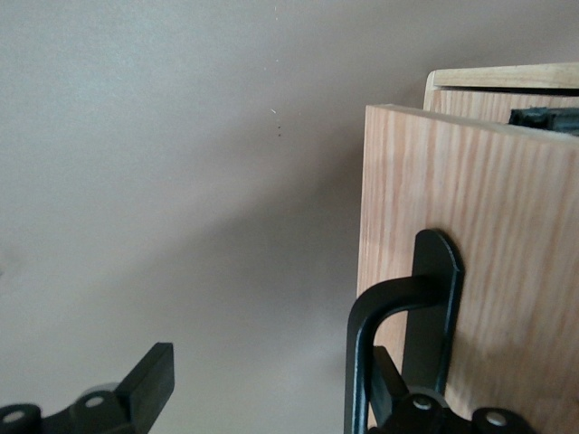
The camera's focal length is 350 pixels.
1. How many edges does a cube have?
12 edges
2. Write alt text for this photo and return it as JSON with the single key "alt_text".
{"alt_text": "Black gripper fingers near a curved black handle on a light wooden panel, against a plain grey surface"}
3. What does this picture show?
It shows a robot gripper's black fingers close to a black handle on a light wooden panel, with a plain grey surface beside it.
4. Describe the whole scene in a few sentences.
A pale wooden panel with visible grain stands at the right, with a curved black handle fixed to its face. Two black gripper fingers reach in from the bottom edge, one at the left and one near the handle. The rest of the view is a plain grey surface with a soft shadow and a few tiny specks.
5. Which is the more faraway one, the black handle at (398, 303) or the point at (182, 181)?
The point at (182, 181).
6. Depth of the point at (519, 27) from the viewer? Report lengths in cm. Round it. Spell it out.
Thirty-five centimetres.
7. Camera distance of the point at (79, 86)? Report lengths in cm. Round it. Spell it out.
Thirty centimetres.
